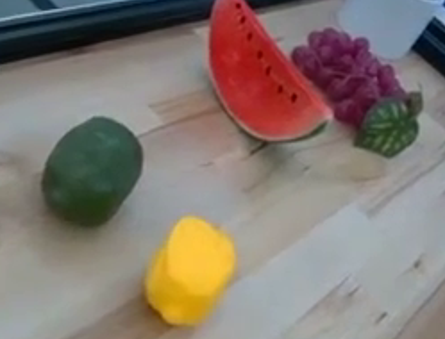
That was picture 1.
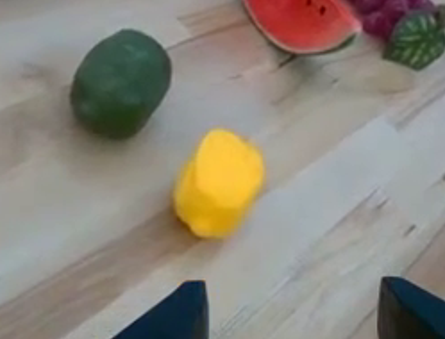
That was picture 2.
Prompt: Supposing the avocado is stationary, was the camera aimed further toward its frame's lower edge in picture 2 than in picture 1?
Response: Yes.

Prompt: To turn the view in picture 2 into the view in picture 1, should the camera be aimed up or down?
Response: Up.

